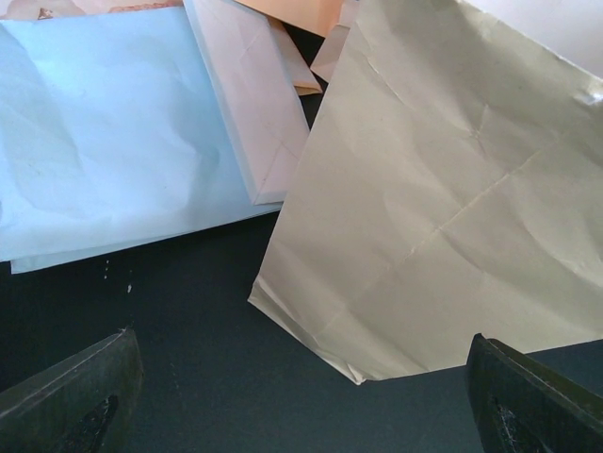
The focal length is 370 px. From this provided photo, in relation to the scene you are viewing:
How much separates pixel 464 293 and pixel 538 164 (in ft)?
0.20

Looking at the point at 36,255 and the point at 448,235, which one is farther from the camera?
the point at 36,255

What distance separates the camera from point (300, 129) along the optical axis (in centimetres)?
35.6

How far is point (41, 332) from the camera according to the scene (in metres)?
0.26

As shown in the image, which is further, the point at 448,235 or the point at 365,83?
the point at 448,235

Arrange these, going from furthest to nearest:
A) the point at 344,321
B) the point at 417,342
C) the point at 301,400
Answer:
the point at 301,400
the point at 344,321
the point at 417,342

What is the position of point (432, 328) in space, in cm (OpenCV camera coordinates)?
(5.8, 4.4, 16.2)

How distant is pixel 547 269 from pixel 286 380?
0.718 feet

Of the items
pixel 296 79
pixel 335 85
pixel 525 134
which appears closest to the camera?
pixel 525 134

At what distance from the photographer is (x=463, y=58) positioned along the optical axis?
0.08m

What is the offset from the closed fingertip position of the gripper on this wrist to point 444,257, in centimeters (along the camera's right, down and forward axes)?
(5.0, -2.3, 3.6)

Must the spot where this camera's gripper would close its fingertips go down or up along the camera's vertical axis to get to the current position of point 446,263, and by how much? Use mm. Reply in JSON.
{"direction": "up", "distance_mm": 21}

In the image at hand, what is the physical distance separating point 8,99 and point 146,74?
0.10 m

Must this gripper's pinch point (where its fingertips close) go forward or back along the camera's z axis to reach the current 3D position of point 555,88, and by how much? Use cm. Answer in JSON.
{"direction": "back", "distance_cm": 2.6}

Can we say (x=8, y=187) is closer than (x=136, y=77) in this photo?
Yes

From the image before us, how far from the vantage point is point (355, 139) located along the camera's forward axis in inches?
4.62

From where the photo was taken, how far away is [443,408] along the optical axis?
0.30m

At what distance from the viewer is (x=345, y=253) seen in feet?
0.55

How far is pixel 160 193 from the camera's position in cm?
29.0

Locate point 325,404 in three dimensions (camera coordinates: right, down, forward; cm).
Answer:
(1.7, 13.3, 27.8)

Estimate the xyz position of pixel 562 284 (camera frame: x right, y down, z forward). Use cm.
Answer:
(7.5, 1.6, 10.5)

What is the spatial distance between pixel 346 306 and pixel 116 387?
0.13 meters

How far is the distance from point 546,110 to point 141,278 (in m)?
0.28

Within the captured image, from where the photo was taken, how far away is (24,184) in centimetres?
23.5

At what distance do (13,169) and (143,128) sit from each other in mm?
98

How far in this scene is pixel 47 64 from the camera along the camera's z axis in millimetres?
292

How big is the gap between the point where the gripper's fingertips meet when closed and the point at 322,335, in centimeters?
14.7
